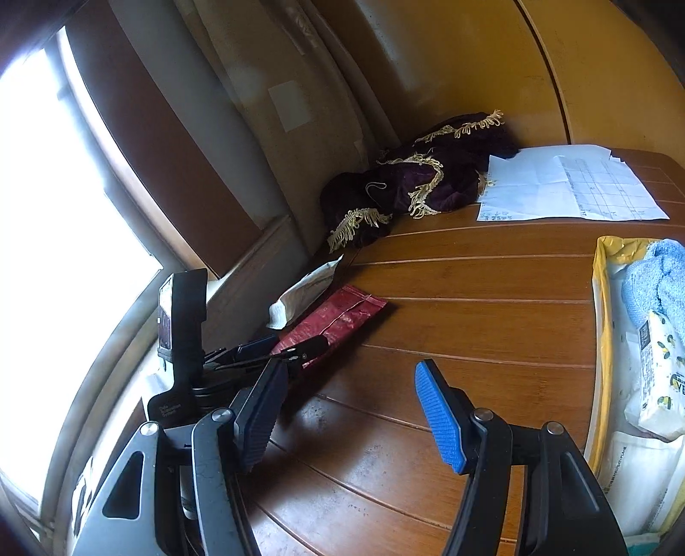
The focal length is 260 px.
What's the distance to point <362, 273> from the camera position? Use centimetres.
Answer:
around 35.4cm
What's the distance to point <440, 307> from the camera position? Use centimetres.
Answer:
around 24.6cm
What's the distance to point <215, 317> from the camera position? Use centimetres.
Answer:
around 32.2cm
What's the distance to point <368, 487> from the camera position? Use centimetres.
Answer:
around 15.4cm
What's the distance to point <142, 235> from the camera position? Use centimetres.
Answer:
around 32.8cm
